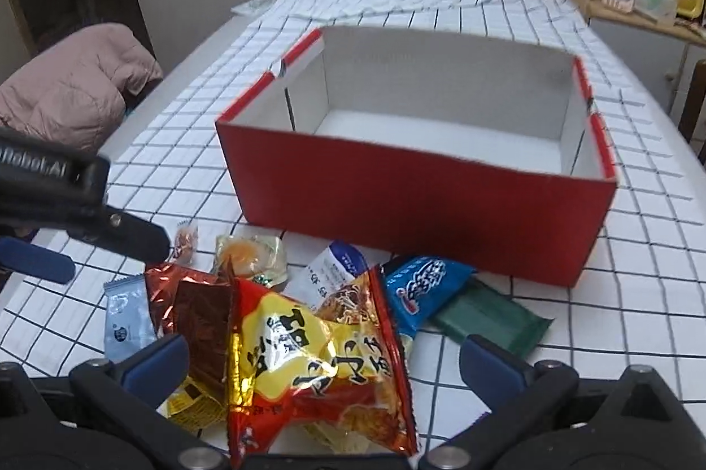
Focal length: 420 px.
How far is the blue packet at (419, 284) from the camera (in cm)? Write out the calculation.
Physical size ≈ 4.1 cm
Opposite edges: (398, 263), (441, 306)
Size in pixels = sqrt((441 - 398)^2 + (306 - 263)^2) = 61 px
Depth = focal length * physical size / size in pixels = 420 * 4.1 / 61 = 28.2 cm
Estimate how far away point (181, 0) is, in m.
1.145
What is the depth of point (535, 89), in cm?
38.2
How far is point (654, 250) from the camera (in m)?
0.298
